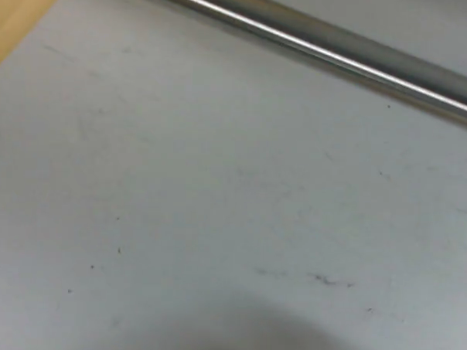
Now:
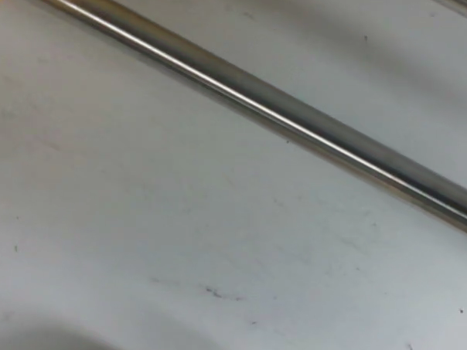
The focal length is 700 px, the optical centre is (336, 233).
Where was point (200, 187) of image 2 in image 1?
[298, 166]
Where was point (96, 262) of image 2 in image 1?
[198, 258]
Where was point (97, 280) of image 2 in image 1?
[201, 277]
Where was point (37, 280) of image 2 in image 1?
[141, 282]
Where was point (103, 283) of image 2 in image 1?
[208, 279]
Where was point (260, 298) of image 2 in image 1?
[375, 282]
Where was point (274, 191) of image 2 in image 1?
[378, 163]
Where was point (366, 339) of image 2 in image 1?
out of view
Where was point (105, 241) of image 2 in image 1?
[205, 235]
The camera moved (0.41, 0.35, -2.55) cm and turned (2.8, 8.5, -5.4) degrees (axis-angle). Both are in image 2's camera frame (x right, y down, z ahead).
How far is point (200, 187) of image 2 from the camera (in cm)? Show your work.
In image 1: (298, 166)
Lens distortion: small
With the camera's turn undone = (298, 166) rotated by (-2.8, -8.5, 5.4) degrees = (198, 191)
Parallax in y = 191 - 187 = 4 px, too small to triangulate
Depth ≈ 25.9 cm
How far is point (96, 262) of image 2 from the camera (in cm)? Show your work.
In image 1: (198, 258)
Lens distortion: small
With the camera's turn undone = (198, 258) rotated by (-2.8, -8.5, 5.4) degrees = (82, 275)
Parallax in x = 82 - 96 = -14 px
Pixels from centre = 82 - 336 = -254 px
Depth = (focal length · move right - pixels from centre · move ahead) / parallax = (700 · 0.41 - (-254) · (-2.55)) / (-14) = (287 - 647.7) / (-14) = -360.7 / (-14) = 25.8 cm
